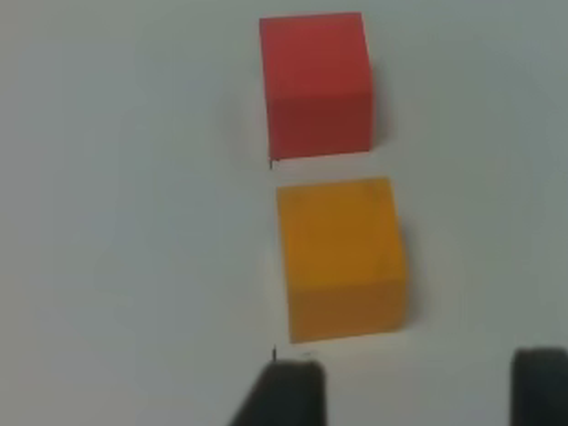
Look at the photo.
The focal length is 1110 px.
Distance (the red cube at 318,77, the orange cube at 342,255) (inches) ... 3
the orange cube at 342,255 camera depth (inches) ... 14
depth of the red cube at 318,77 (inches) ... 16
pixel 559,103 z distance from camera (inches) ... 18
